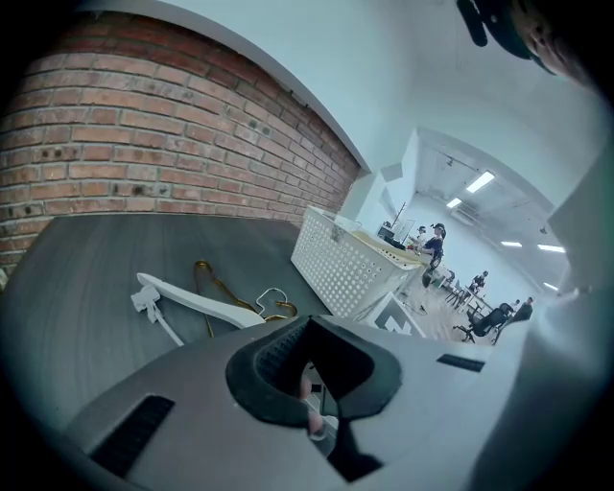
How much distance separates the camera from point (189, 154)? Answer: ~399 millimetres.
Which one is more distant from the lens: point (387, 335) or point (190, 276)? Answer: Point (190, 276).
i need the depth for point (202, 280) Answer: ~291 millimetres.
